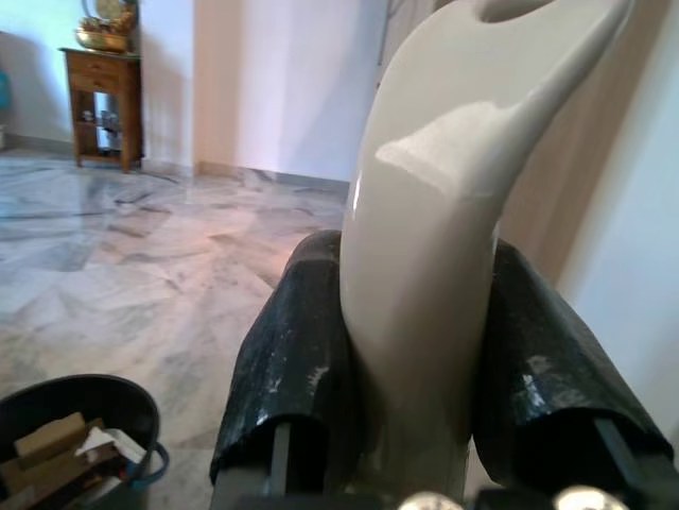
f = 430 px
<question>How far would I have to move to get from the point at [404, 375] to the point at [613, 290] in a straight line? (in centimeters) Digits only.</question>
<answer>95.0</answer>
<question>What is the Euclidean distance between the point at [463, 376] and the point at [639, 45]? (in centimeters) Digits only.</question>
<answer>102.4</answer>
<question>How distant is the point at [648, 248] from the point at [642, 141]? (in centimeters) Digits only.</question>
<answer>21.6</answer>
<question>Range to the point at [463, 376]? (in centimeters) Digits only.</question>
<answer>6.1</answer>
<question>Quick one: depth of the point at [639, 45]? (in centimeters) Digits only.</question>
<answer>82.2</answer>
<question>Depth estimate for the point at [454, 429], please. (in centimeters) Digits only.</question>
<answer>6.4</answer>
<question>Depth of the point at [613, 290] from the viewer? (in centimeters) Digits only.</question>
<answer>84.5</answer>
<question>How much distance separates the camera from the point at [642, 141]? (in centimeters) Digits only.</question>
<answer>83.4</answer>
